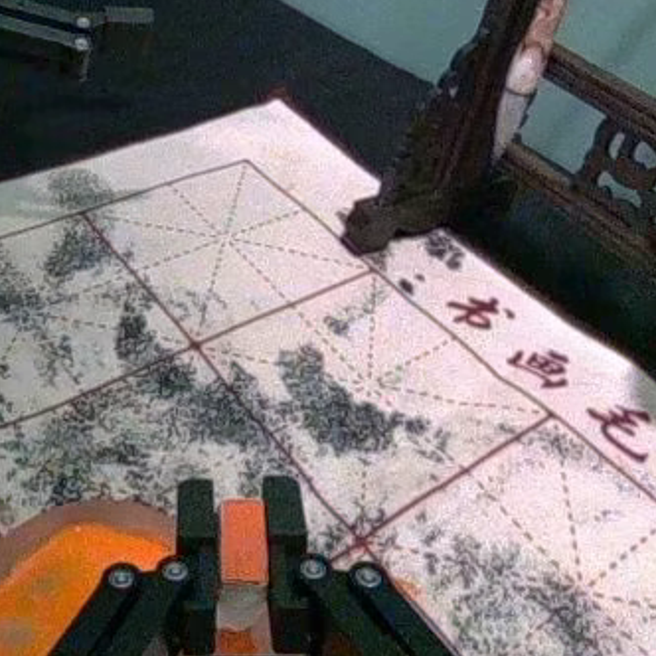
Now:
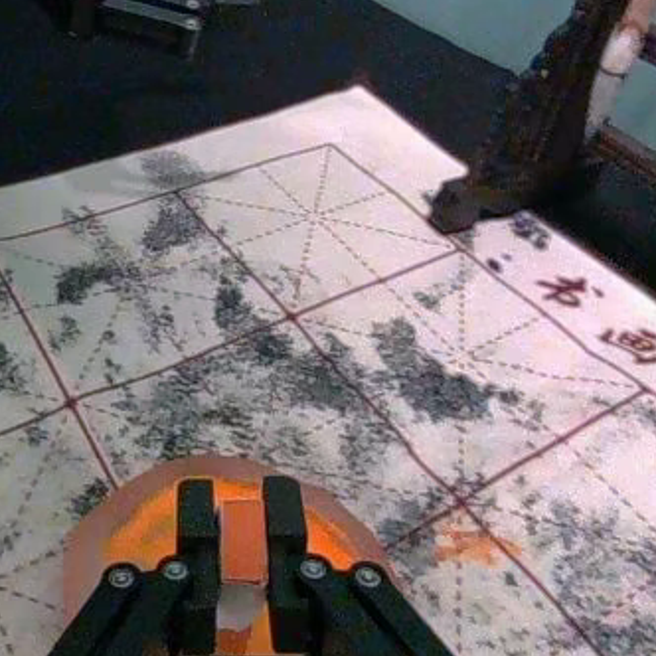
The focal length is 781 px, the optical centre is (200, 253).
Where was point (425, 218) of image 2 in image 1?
[339, 238]
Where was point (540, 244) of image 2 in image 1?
[453, 263]
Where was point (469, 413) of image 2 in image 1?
[374, 445]
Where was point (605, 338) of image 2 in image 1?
[514, 362]
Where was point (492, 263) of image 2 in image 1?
[405, 284]
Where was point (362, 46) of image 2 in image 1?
[282, 58]
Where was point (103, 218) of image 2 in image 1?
[5, 242]
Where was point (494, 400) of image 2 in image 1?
[400, 429]
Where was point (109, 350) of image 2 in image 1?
[2, 385]
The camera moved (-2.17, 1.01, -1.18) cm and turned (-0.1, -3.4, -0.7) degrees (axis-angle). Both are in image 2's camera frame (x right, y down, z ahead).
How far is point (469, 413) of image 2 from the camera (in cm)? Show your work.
Match in image 1: (374, 445)
Lens distortion: small
Without the rotation = (374, 445) rotated by (0.1, 3.4, 0.7) degrees = (421, 449)
Shift in x = 421 - 469 = -48 px
Pixels from centre = 421 - 200 = 221 px
Depth = (focal length * move right - pixels from centre * move ahead) / shift = (781 * (-2.17) - 221 * (-1.18)) / (-48) = (-1694.77 - (-260.78)) / (-48) = -1433.99 / (-48) = 29.9 cm
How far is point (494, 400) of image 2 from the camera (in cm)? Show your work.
Match in image 1: (400, 429)
Lens distortion: small
Without the rotation = (400, 429) rotated by (0.1, 3.4, 0.7) degrees = (448, 433)
Shift in x = 448 - 494 = -46 px
Pixels from centre = 448 - 200 = 248 px
Depth = (focal length * move right - pixels from centre * move ahead) / shift = (781 * (-2.17) - 248 * (-1.18)) / (-46) = (-1694.77 - (-292.64)) / (-46) = -1402.13 / (-46) = 30.5 cm
